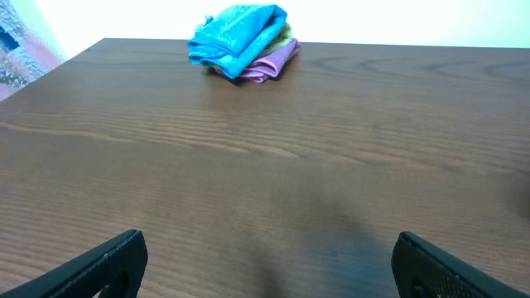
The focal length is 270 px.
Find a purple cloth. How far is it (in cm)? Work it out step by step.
Location: (263, 69)
Edges: (266, 55), (277, 75)
Apparent size = sqrt((277 - 266)**2 + (75 - 55)**2) = 23 px
Real size ~ 3.6 cm
Distance from the camera = focal length * real size / apparent size = 270 * 3.6 / 23 = 42.3 cm
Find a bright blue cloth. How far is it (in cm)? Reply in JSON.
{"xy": [230, 40], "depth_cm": 39.6}
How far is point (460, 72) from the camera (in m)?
0.455
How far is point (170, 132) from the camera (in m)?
0.374
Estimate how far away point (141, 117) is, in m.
0.405
